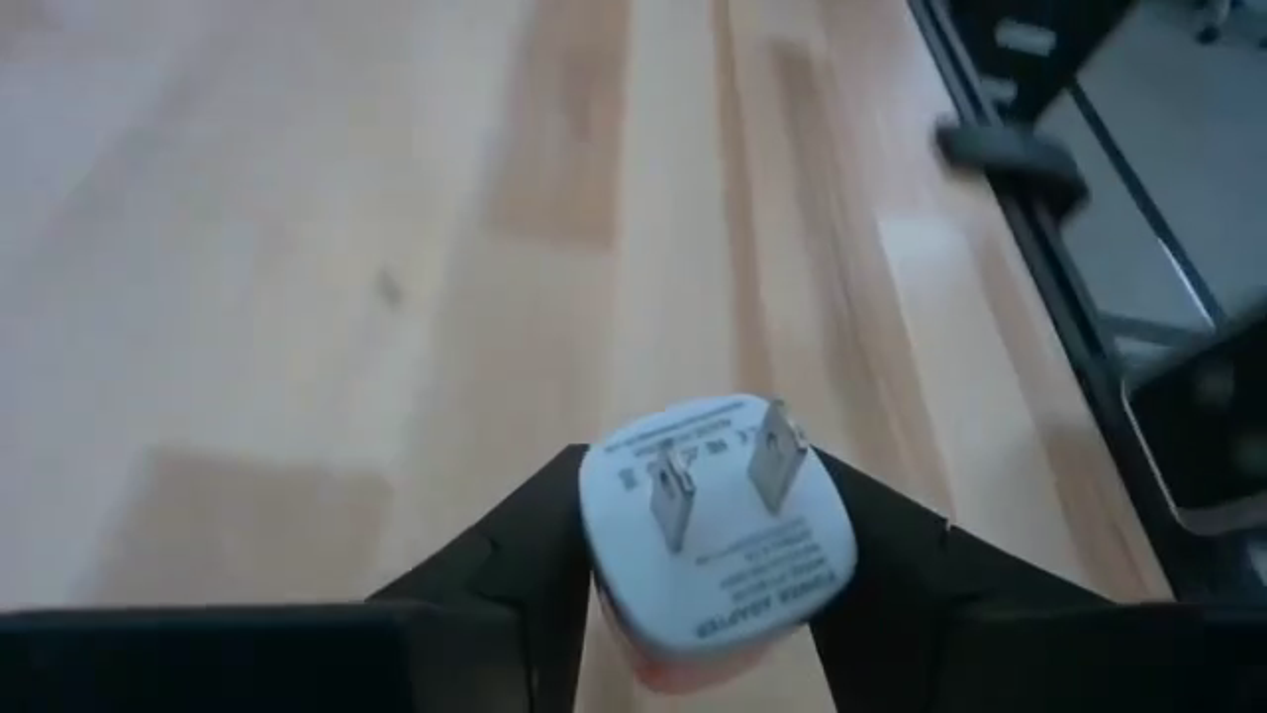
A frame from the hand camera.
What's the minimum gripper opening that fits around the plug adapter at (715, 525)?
1.2 inches.

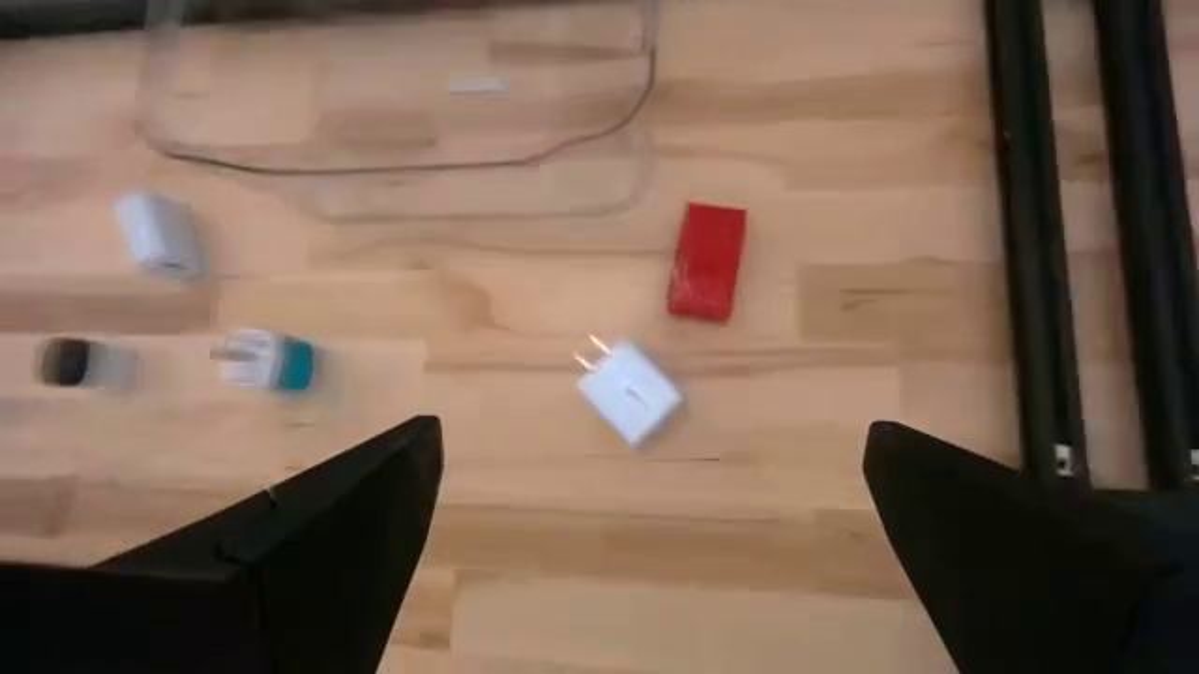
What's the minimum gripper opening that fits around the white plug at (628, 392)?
2.0 inches.

